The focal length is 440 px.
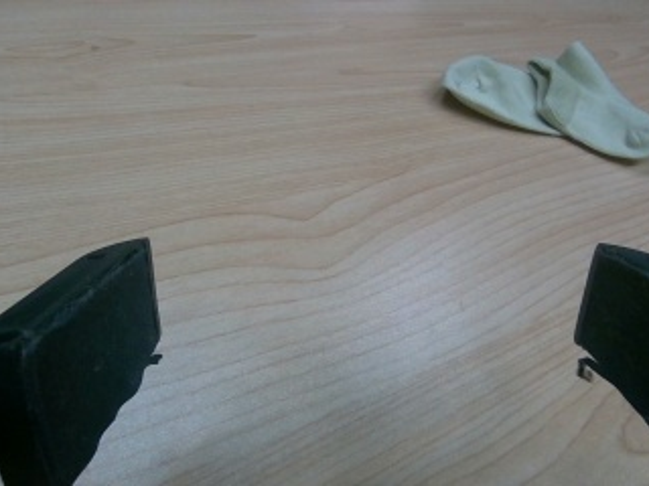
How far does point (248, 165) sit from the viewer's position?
19.0 centimetres

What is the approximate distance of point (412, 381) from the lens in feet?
0.43

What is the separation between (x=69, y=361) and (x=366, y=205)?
0.14m

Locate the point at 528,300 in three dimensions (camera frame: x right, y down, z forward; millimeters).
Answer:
(75, 21, 162)

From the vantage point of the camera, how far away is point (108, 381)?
7.2 cm

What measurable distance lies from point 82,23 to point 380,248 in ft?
0.75

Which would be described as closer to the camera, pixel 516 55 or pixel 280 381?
pixel 280 381

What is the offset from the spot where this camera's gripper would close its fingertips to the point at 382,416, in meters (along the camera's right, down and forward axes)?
(0.006, 0.042, 0.011)

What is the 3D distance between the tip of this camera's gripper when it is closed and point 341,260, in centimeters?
4.9

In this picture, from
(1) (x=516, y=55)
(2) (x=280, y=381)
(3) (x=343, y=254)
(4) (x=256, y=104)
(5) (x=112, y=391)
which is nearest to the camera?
(5) (x=112, y=391)

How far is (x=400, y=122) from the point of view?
0.23 metres

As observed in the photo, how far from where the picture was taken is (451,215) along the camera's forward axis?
0.19 metres

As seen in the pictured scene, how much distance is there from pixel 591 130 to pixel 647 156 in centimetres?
3.7

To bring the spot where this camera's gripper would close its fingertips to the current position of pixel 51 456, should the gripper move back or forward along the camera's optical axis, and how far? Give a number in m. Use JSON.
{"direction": "back", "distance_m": 0.054}

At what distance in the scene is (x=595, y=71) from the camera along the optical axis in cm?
26.7

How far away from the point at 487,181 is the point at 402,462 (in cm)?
14.1

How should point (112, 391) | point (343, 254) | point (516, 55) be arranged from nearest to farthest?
point (112, 391) → point (343, 254) → point (516, 55)

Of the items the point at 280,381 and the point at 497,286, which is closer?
the point at 280,381

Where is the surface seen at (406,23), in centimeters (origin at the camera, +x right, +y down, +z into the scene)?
(6.3, -17.0, 33.7)

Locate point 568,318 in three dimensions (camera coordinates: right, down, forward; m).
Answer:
(0.089, 0.028, 0.158)

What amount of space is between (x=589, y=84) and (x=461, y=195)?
0.464 ft

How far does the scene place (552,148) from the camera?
24.0cm

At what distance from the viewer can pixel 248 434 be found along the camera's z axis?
11.5 cm

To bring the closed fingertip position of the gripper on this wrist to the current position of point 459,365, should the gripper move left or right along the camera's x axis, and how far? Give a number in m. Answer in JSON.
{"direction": "right", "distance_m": 0.032}

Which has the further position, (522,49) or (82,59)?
(522,49)

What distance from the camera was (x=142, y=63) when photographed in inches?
9.32

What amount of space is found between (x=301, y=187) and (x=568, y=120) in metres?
0.17
